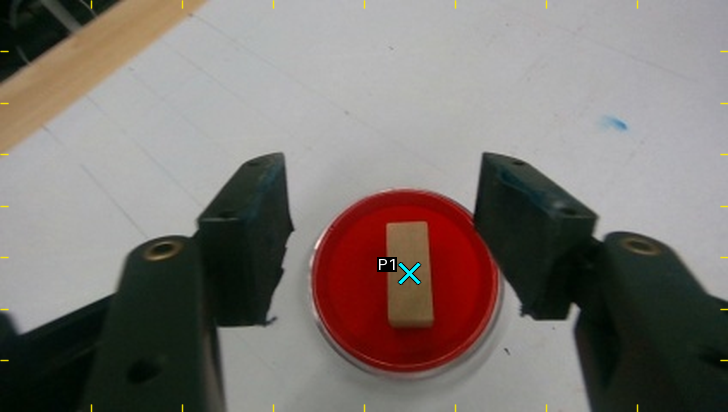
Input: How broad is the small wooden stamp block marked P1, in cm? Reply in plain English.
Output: I'd say 1.5 cm.
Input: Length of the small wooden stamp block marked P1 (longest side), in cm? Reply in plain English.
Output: Looks like 3.6 cm.
